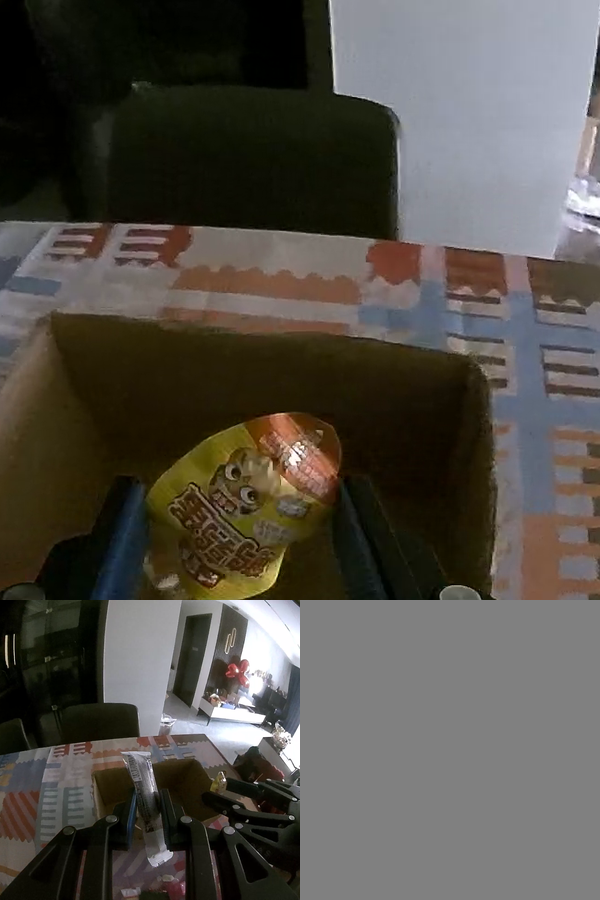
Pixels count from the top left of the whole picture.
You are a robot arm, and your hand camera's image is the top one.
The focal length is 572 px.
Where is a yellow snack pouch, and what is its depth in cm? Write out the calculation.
Position in the image: (247, 505)
Endpoints: (180, 457), (290, 548)
Size in pixels = √((290 - 180)² + (548 - 457)²) = 143 px
True size ≈ 3.1 cm
Depth = focal length × true size / size in pixels = 572 × 3.1 / 143 = 12.4 cm
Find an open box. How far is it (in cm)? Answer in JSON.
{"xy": [454, 451], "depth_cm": 28.8}
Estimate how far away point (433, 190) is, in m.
1.336
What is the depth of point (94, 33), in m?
1.356
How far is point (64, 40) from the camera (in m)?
1.382
